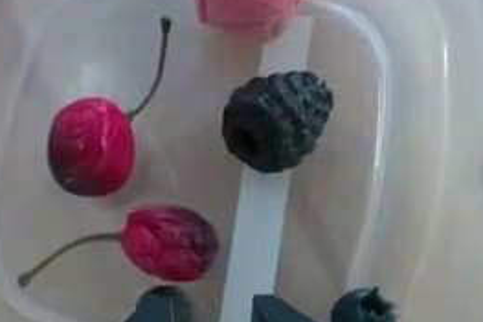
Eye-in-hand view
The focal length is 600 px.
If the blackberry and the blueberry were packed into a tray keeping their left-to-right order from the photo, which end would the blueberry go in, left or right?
Right.
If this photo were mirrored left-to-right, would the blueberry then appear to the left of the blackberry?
Yes.
